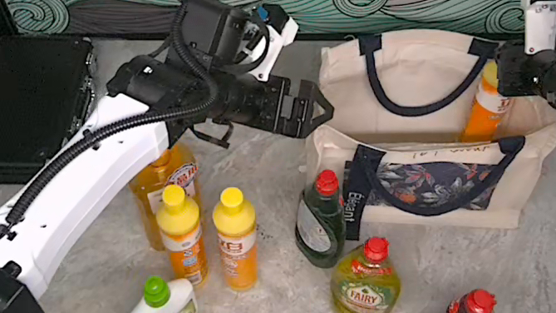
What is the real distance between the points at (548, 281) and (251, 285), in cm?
44.5
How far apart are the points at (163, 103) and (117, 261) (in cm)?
48.1
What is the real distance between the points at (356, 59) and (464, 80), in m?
0.174
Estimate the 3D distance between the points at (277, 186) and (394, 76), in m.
0.266
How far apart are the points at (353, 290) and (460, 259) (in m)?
0.220
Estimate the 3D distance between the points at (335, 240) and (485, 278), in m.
0.254
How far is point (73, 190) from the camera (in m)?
0.487
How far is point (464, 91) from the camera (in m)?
0.948
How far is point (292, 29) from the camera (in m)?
0.731
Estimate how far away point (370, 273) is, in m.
0.758
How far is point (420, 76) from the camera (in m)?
0.969
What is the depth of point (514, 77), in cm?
75.8
